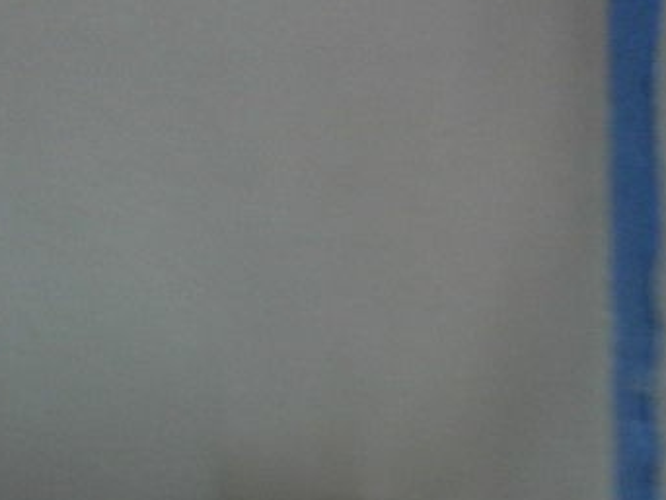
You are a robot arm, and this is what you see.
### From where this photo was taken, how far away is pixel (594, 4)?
16.7 centimeters

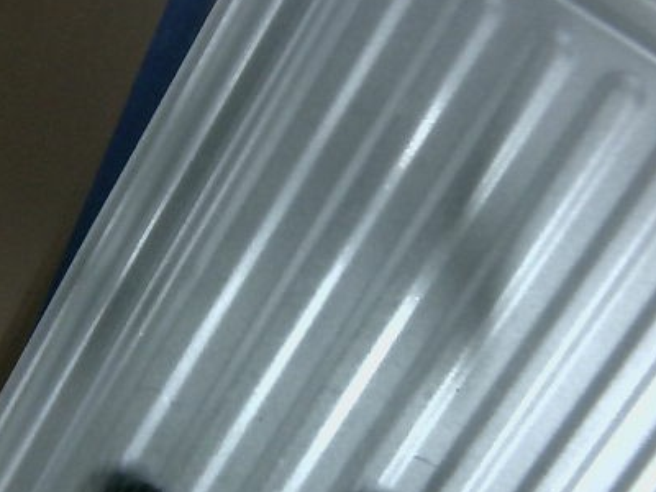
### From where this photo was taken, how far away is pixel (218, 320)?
19.4 centimeters

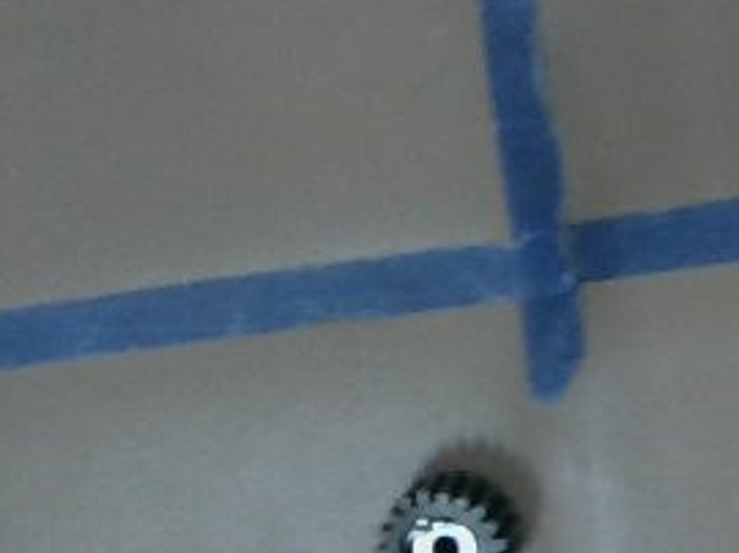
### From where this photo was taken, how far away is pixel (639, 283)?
20.1 centimeters

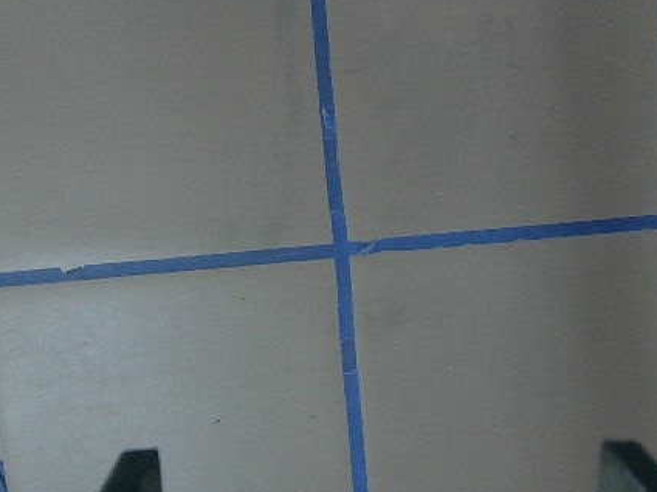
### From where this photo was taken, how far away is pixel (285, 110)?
48.5 centimeters

